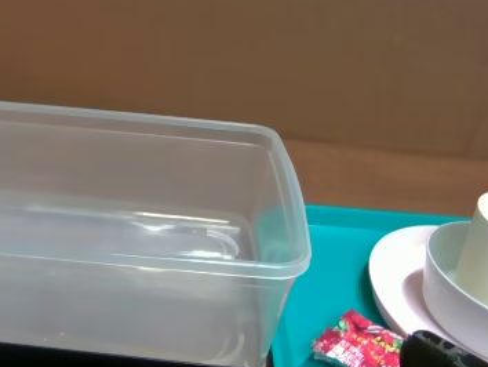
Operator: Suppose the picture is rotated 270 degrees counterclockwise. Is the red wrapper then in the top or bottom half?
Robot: bottom
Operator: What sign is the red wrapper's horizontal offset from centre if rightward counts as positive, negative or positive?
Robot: positive
